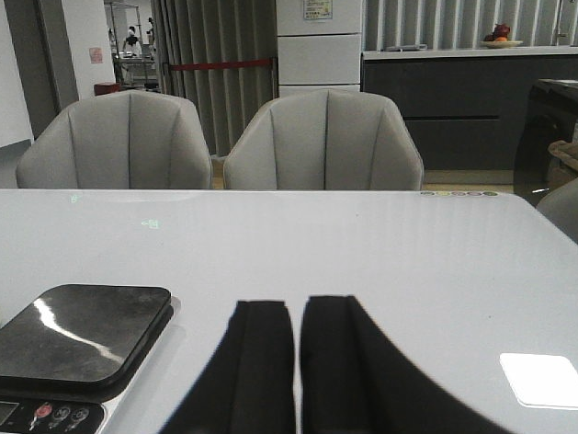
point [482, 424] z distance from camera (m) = 0.071
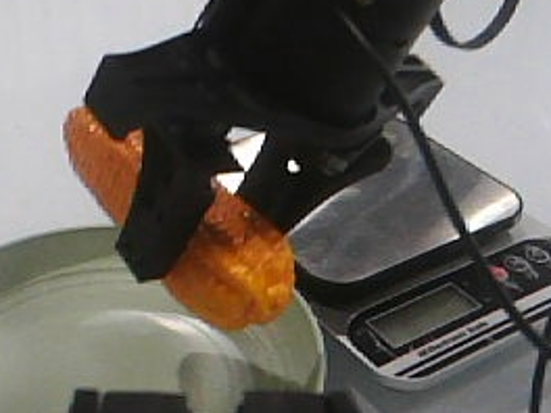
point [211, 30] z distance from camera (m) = 0.331
